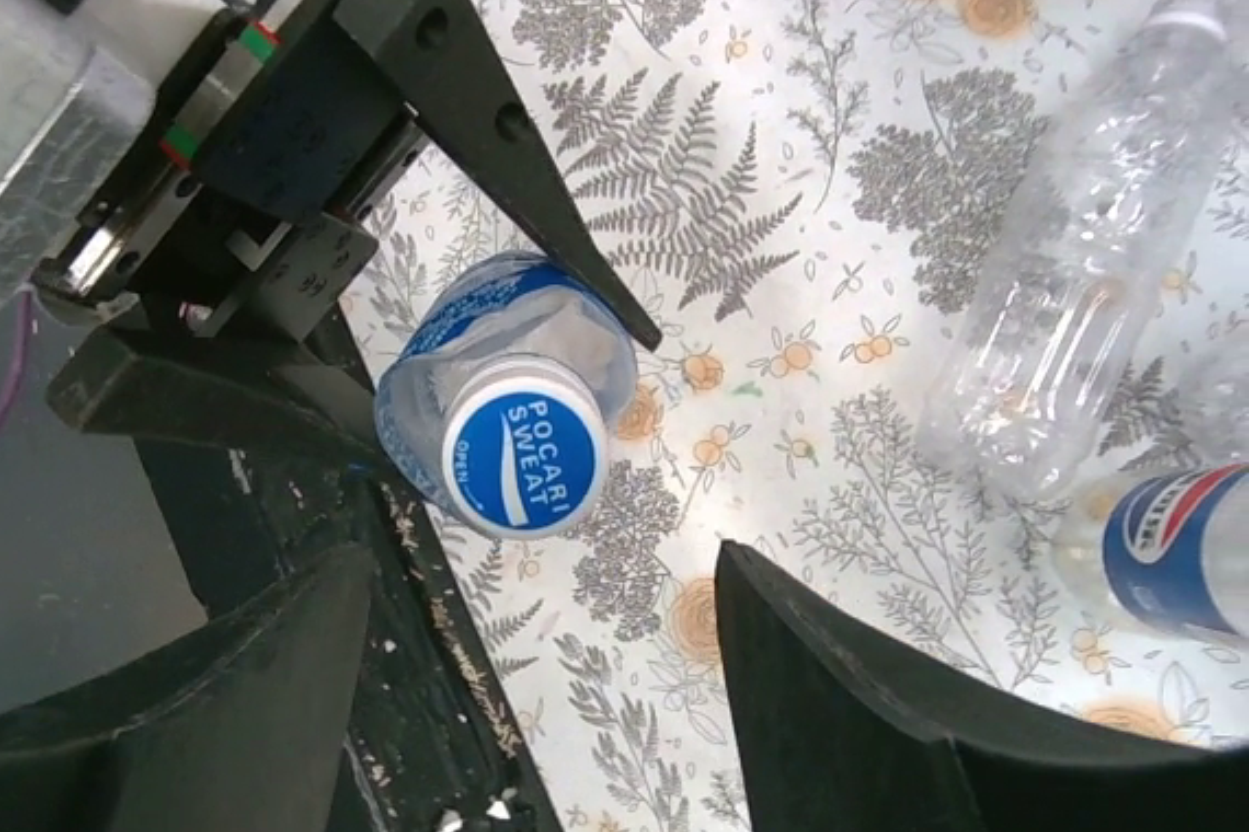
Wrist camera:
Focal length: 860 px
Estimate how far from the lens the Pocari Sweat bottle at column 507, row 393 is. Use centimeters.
14.5
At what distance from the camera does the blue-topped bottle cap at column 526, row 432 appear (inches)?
5.7
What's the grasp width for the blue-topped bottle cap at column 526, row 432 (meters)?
0.028
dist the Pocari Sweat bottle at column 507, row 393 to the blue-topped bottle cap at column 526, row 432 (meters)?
0.007
